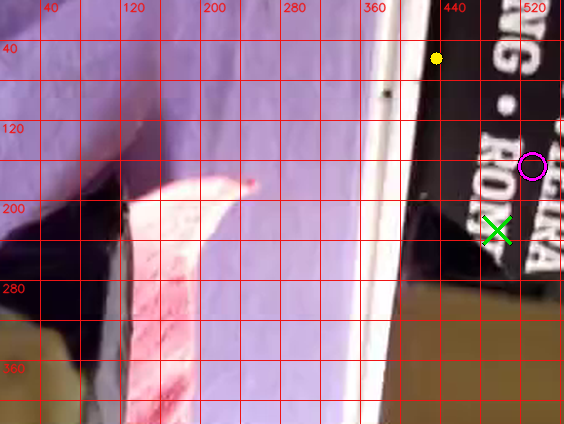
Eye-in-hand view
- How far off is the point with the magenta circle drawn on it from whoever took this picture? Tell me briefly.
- It's 57.1 cm away.
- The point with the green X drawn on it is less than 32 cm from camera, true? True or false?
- false
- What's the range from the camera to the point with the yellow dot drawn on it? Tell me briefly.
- 55.2 cm from the camera.
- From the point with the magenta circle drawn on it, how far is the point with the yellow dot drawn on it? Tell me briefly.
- roughly 9.3 cm
